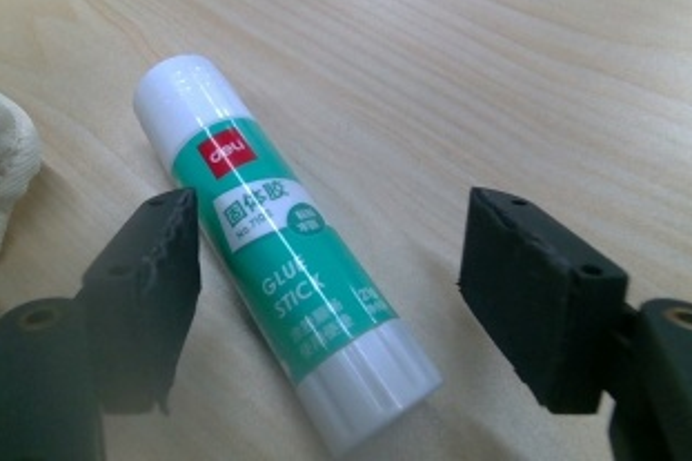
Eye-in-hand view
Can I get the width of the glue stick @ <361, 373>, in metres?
0.02

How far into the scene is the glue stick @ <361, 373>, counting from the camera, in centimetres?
9

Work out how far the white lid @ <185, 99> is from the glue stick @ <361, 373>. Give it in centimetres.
7

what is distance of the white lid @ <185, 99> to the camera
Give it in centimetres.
12

